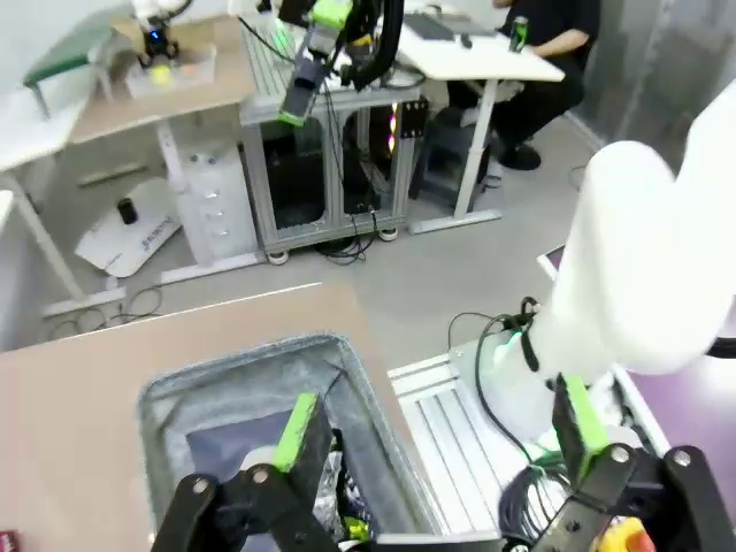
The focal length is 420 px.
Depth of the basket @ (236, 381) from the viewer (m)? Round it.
0.4 metres

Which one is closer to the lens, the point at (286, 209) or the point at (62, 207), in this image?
the point at (286, 209)

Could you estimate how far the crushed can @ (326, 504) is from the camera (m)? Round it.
0.3 metres

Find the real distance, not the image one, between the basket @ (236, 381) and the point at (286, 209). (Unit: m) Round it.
1.2 metres

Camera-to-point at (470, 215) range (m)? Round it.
1.9 metres

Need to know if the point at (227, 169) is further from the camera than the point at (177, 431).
yes

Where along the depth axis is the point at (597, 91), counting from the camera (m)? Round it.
2.4 metres

